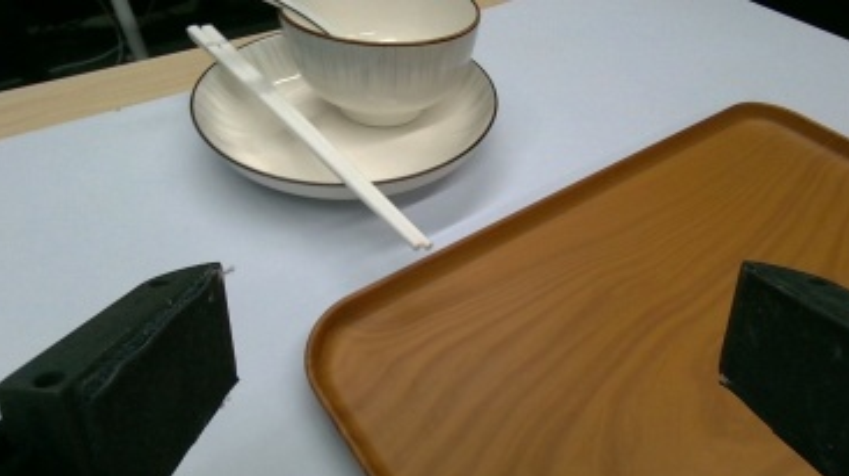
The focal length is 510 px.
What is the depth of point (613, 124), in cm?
35.5
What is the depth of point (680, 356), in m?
0.23
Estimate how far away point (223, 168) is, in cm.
29.6
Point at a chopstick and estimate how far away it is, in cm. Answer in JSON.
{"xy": [205, 35], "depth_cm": 31.9}
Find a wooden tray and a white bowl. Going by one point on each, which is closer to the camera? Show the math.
Wooden tray: at (546, 430), depth ≈ 20.1 cm
White bowl: at (383, 68), depth ≈ 26.4 cm
Depths: 20.1 < 26.4
Answer: wooden tray
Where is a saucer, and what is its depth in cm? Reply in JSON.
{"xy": [411, 154], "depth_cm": 30.6}
